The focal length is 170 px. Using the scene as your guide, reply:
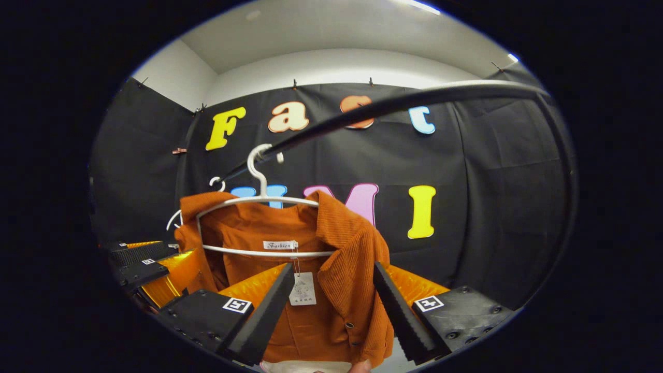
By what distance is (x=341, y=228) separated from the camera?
20.9cm

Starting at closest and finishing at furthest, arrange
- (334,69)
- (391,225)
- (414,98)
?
(414,98)
(391,225)
(334,69)

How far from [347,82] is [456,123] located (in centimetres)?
88.3

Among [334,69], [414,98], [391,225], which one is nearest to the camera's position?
[414,98]

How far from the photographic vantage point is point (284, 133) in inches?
32.62

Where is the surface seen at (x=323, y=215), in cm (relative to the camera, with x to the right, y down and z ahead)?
(-1.2, 3.7, 21.5)

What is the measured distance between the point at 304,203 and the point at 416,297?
0.198 m

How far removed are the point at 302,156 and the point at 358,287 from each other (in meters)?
0.721

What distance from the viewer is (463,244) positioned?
70.3 cm

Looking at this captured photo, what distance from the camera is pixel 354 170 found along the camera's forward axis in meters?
0.783

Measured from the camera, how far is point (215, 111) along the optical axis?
84.3 centimetres

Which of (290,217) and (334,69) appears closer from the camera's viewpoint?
(290,217)

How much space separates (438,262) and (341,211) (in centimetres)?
84.4

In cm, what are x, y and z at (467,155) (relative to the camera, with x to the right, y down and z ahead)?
(83.9, -25.1, 75.9)

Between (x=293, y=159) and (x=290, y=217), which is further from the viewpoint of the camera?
(x=293, y=159)

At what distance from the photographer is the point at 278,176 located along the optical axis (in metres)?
0.787

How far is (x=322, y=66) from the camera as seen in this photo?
110.7 cm

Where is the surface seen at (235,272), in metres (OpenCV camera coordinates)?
(-0.166, 0.158, 0.216)

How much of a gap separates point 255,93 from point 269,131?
441 mm

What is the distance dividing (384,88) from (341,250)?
1199 mm

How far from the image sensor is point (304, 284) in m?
0.234

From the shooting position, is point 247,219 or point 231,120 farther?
point 231,120

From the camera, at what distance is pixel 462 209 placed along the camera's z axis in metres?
0.728
